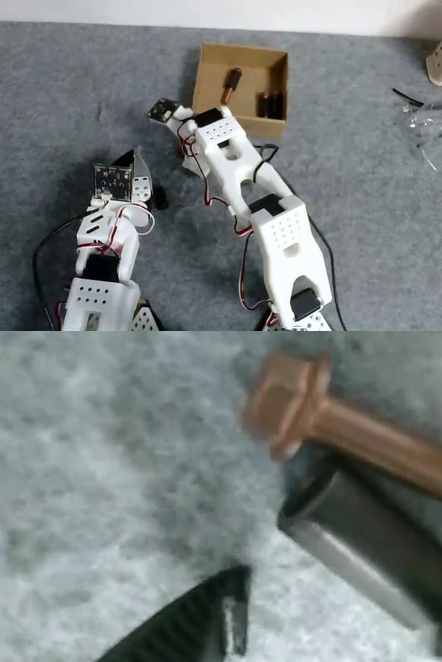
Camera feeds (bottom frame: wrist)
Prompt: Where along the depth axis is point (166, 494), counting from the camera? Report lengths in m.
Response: 0.103

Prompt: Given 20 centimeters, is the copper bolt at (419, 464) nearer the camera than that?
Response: yes

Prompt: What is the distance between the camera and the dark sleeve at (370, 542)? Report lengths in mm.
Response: 93

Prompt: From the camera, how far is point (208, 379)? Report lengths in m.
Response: 0.093

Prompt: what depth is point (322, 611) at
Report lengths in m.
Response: 0.109

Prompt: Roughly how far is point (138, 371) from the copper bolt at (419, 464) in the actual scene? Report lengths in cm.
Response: 5.0

